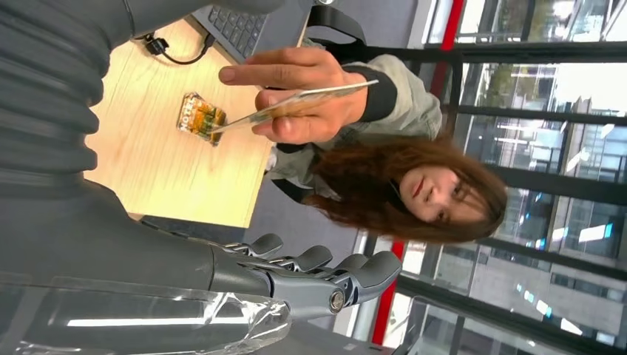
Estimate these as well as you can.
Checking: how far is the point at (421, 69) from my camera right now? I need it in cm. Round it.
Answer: 116 centimetres or so.
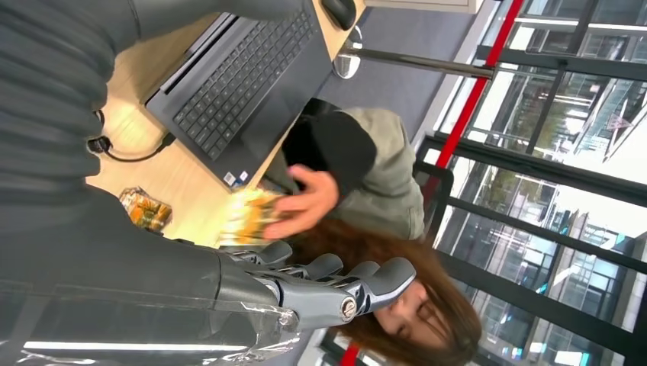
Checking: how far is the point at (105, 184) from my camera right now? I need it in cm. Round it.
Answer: 43 centimetres or so.
